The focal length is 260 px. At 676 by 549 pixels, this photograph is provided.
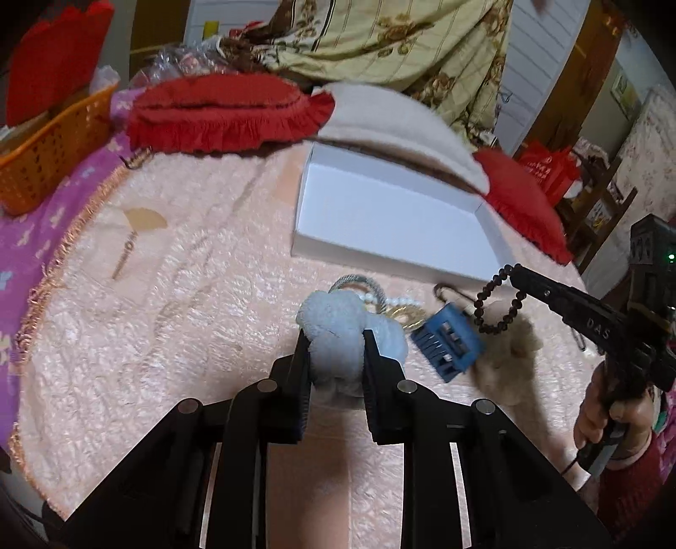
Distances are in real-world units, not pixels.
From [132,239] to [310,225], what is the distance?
203mm

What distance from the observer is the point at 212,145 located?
307 millimetres

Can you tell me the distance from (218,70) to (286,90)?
481 millimetres

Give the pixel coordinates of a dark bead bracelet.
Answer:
(499,302)

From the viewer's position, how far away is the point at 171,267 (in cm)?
21.1

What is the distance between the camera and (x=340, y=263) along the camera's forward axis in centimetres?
26.7

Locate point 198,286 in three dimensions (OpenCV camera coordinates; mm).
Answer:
(-120, 8, 209)

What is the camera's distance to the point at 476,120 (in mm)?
851

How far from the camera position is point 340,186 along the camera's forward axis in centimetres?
36.1

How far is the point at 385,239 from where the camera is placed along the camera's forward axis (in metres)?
0.316

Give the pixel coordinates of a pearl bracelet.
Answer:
(402,302)

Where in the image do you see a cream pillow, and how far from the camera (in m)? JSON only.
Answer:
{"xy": [392, 123], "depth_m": 0.419}

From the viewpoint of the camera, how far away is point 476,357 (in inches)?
8.67

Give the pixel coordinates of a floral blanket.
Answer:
[402, 38]

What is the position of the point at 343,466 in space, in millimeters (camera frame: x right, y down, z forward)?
(6, 139, 154)

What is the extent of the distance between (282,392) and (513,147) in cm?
158.5

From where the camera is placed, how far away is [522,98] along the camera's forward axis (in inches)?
31.97

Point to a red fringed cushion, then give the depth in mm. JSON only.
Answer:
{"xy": [220, 113], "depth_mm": 299}

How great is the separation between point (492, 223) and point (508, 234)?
6.6 centimetres

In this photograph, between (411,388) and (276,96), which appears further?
(276,96)

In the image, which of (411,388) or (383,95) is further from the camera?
(383,95)

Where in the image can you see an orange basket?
(46, 160)

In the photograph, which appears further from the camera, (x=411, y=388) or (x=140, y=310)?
(x=140, y=310)
